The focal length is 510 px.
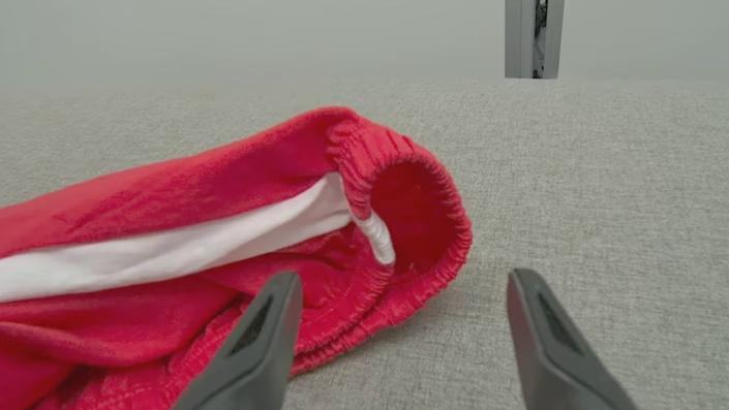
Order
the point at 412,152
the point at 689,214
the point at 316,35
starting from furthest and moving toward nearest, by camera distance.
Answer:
the point at 316,35 → the point at 689,214 → the point at 412,152

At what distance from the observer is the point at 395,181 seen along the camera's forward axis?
14.7cm

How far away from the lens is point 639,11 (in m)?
0.477

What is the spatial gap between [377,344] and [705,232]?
0.133 m

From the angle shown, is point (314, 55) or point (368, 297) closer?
point (368, 297)

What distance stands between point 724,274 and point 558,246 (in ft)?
0.186

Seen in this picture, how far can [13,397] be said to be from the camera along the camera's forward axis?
0.455 feet

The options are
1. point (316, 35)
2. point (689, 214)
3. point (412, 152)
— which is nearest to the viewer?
point (412, 152)

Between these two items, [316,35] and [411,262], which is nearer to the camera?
[411,262]

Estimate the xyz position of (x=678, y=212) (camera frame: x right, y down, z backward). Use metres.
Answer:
(0.127, 0.003, -0.197)

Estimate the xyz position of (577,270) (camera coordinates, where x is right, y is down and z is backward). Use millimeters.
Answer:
(77, 24, -180)

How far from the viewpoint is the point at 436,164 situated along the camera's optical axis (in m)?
0.143

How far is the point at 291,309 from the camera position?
0.097m

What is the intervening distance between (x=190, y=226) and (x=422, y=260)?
0.237 feet

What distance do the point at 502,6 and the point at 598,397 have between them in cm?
51.0

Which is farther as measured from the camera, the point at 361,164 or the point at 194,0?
the point at 194,0

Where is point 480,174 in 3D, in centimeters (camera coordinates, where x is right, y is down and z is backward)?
(5.4, -1.4, -23.5)

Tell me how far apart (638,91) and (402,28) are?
0.320 meters

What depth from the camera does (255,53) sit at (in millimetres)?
637

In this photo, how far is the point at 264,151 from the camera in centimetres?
14.8

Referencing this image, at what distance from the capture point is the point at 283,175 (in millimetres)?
154

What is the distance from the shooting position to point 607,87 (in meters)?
0.305

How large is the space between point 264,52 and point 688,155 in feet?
1.704
